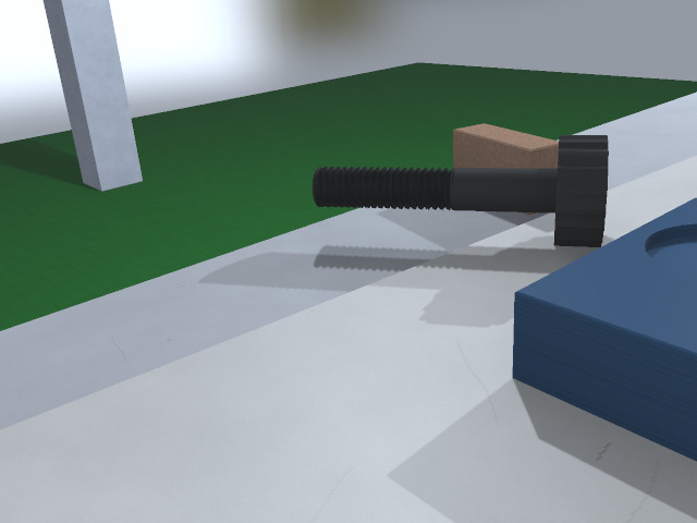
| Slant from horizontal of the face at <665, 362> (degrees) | 90 |
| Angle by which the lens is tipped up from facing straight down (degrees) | 67 |
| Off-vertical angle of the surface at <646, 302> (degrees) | 90 |
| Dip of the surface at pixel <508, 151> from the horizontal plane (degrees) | 89 |
